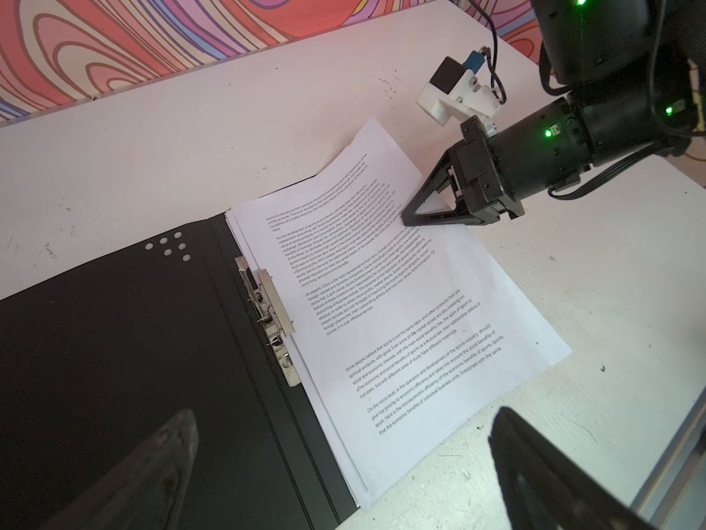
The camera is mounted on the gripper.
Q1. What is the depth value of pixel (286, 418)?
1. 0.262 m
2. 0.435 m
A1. 1

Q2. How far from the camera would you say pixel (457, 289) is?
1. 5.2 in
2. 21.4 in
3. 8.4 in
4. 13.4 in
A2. 4

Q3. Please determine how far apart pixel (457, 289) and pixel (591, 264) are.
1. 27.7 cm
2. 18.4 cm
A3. 2

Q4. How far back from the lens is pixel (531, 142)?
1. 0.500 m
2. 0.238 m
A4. 2

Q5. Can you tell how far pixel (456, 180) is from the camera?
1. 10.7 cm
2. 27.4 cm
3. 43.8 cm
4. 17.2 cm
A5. 2

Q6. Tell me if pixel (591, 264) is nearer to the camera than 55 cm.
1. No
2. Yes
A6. 2

